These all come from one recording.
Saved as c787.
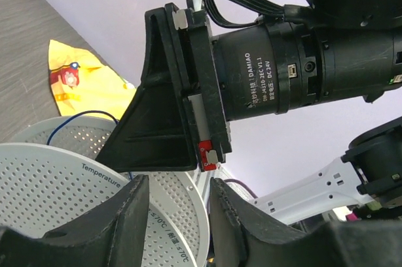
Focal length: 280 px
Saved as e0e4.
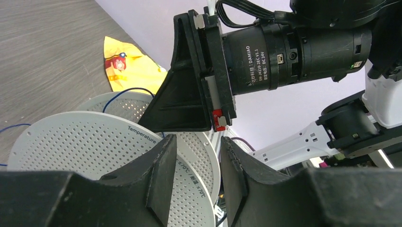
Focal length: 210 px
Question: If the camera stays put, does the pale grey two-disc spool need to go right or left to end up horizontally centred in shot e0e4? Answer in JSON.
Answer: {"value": "right"}

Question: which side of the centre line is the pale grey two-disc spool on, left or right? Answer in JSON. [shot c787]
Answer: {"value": "left"}

